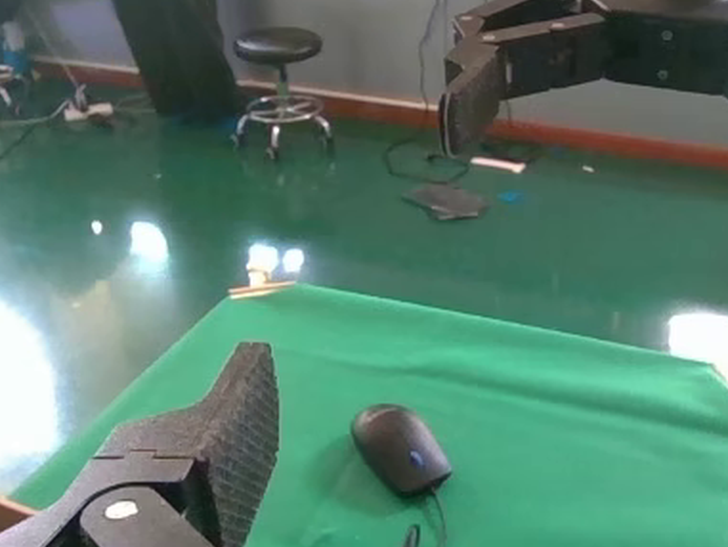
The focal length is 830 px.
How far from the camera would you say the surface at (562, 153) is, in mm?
about 3185 millimetres

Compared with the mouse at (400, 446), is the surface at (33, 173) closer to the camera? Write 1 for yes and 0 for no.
0

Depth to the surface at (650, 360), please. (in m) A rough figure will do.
about 0.81 metres

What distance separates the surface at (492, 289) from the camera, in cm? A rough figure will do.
about 236 centimetres

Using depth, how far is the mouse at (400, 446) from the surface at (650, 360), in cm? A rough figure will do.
about 29 centimetres

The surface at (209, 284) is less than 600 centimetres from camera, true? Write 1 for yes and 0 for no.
1

